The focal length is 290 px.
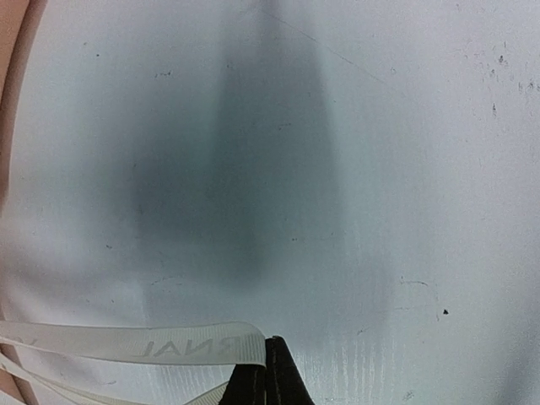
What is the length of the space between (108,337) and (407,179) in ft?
0.49

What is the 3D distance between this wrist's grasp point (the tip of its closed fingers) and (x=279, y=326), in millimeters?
18

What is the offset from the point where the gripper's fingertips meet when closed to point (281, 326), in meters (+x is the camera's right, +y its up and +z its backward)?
(0.005, 0.001, -0.018)

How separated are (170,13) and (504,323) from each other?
0.753ft

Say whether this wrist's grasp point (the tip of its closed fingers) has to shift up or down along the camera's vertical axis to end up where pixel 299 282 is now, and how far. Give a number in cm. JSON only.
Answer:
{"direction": "up", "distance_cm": 2.0}

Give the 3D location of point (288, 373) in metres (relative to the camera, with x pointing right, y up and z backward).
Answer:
(0.006, -0.045, -0.067)

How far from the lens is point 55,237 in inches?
4.47

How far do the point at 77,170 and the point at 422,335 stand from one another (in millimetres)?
174

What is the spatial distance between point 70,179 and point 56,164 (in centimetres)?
1.2

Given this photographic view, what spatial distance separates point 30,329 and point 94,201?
9.1 cm

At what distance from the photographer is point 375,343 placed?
11.1cm

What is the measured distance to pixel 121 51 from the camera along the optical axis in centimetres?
11.1

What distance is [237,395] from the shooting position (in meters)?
0.06

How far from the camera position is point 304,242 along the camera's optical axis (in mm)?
111

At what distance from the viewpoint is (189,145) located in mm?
111

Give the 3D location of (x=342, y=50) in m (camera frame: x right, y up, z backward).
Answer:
(0.033, 0.065, -0.109)

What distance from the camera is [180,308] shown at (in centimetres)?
11.3

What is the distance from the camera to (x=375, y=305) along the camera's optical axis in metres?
0.11

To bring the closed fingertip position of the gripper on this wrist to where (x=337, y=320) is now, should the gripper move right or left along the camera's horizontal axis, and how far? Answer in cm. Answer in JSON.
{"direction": "right", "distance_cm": 2.8}

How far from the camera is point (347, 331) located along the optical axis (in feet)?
0.36

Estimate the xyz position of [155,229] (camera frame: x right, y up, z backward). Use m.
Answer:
(-0.044, -0.011, -0.112)

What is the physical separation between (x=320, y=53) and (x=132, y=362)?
0.16 m
